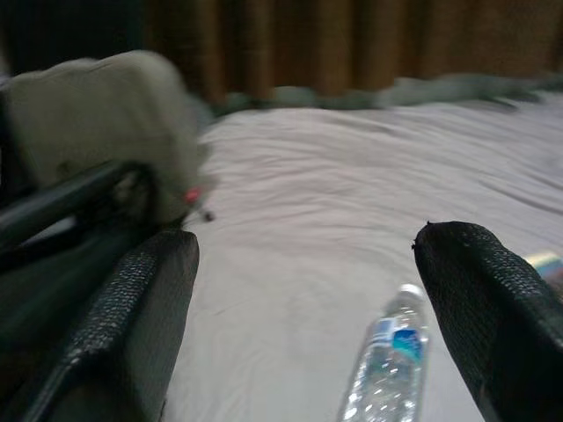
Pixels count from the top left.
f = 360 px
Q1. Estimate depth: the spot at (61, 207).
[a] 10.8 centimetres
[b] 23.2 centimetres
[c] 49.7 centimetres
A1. [c]

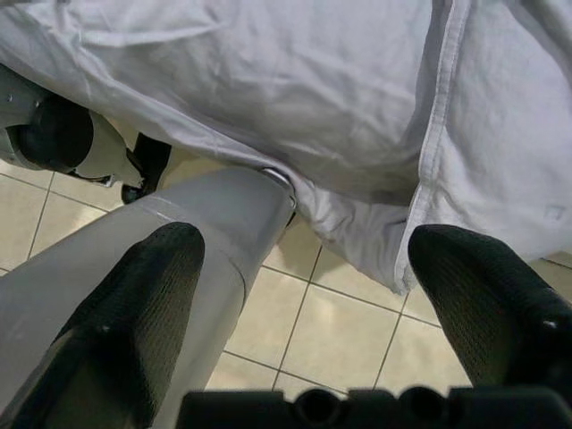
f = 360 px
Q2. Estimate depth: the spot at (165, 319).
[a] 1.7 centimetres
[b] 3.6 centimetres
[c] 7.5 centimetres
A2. [c]

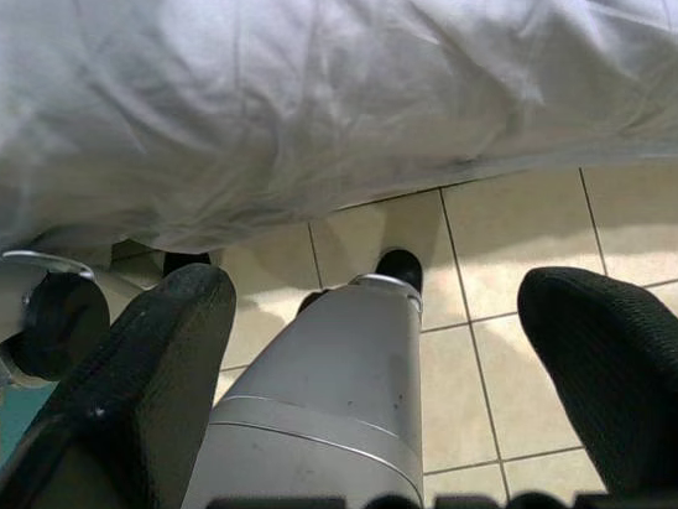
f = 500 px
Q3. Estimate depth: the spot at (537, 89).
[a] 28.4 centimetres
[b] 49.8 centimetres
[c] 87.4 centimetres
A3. [a]

